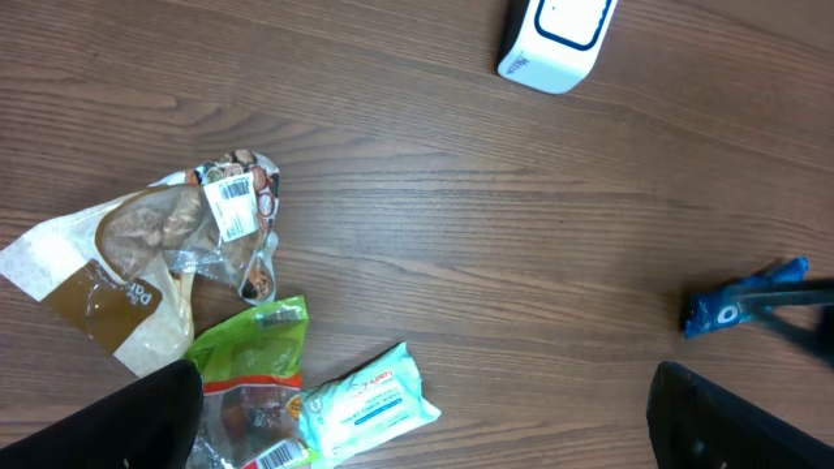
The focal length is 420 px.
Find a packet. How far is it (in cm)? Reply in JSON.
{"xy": [362, 409], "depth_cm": 40.0}
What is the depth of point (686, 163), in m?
0.54
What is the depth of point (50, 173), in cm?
36.4
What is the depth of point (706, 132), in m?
0.55
